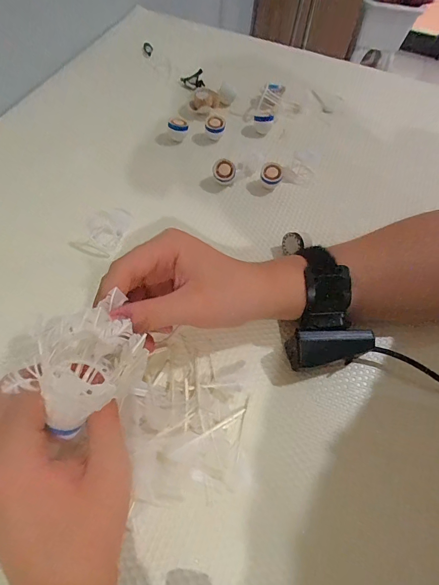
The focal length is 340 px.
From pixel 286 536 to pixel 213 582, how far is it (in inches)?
2.27

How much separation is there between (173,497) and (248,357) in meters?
0.125

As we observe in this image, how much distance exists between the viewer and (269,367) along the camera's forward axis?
1.013ft

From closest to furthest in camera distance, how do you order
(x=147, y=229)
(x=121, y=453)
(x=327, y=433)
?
(x=121, y=453) < (x=327, y=433) < (x=147, y=229)

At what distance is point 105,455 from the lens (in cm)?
20.3

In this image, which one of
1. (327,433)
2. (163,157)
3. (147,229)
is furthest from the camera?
(163,157)

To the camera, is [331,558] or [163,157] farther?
[163,157]

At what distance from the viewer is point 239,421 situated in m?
0.281

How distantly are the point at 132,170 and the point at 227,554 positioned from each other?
398 millimetres

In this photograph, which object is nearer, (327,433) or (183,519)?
(183,519)

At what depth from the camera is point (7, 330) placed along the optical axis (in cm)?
31.0

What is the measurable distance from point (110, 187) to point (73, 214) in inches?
2.14

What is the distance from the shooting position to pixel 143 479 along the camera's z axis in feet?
0.815

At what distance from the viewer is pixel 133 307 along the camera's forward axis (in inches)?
9.16

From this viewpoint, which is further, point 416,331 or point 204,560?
point 416,331

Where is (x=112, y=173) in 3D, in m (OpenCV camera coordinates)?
(-0.130, -0.144, 0.419)

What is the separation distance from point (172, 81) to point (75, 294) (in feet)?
1.241

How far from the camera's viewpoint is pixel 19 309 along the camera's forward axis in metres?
0.322

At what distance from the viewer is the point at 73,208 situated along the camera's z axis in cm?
38.3

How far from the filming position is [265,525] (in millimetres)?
249

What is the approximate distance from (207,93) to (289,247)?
26.3 cm

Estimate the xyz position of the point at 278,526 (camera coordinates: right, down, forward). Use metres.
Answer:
(0.043, 0.169, 0.249)

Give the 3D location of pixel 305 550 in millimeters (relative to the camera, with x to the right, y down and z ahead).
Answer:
(61, 183, 244)
